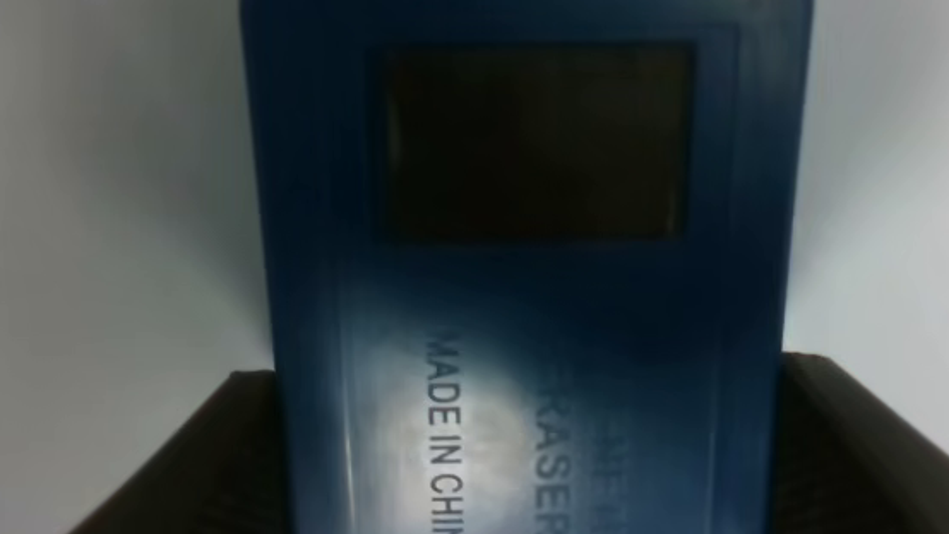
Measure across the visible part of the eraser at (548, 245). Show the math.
Real span ~ 5.0 cm
Opposite edges: (266, 245), (788, 245)
Span in the image = 788 - 266 = 522 px
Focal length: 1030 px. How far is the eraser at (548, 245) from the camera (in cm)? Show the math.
Depth = focal length * real span / span in the image = 1030 * 5.0 / 522 = 9.9 cm
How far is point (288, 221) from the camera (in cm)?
9.7
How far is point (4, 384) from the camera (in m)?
0.127
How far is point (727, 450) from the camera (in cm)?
10.7
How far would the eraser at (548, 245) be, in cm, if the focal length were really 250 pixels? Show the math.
Depth = focal length * real span / span in the image = 250 * 5.0 / 522 = 2.4 cm
